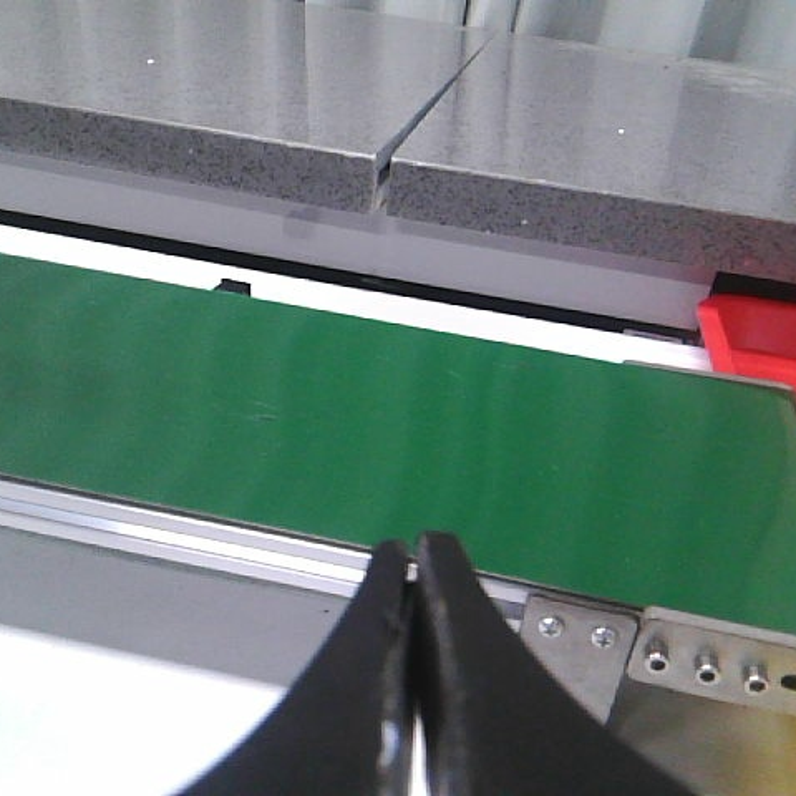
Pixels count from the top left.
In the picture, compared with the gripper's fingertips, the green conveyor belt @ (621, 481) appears higher.
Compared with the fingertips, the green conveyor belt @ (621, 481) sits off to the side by 73 millimetres to the right.
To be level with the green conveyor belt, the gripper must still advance 166 millimetres.
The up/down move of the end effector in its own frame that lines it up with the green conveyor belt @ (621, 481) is 68 millimetres down.
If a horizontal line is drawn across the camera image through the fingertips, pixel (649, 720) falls below it.
